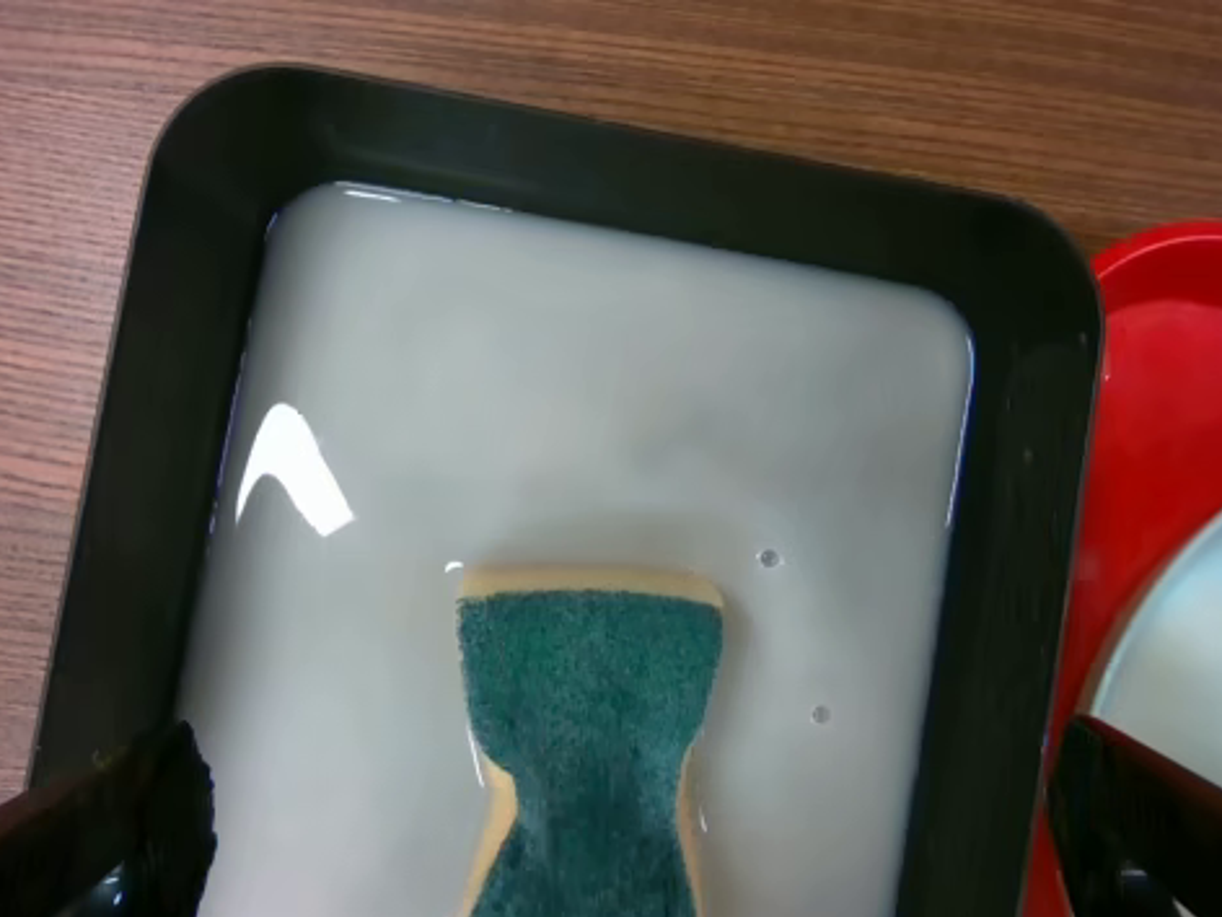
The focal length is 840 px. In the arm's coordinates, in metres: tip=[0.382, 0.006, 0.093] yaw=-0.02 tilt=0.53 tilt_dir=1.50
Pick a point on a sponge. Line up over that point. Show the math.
Sponge: pixel (591, 643)
Where the gripper would land: (614, 662)
Error right in the picture ≈ -0.004 m
Error up in the picture ≈ 0.004 m
Picture right, in the arm's axes = (cos(yaw), sin(yaw)) = (cos(-0.02), sin(-0.02)) = (1.000, -0.020)
Picture up, in the arm's axes = (-sin(yaw), cos(yaw)) = (0.020, 1.000)
Move = error right × picture right + error up × picture up = -0.004 × (1.000, -0.020) + 0.004 × (0.020, 1.000) = (-0.004, 0.004) m
New position = tip + move = (0.382, 0.006) + (-0.004, 0.004) = (0.378, 0.010) m
Length of the move = √((-0.004)² + 0.004²) = 0.006 m
Already lined up (within 0.02 m)? 0.006 < 0.02, so yes
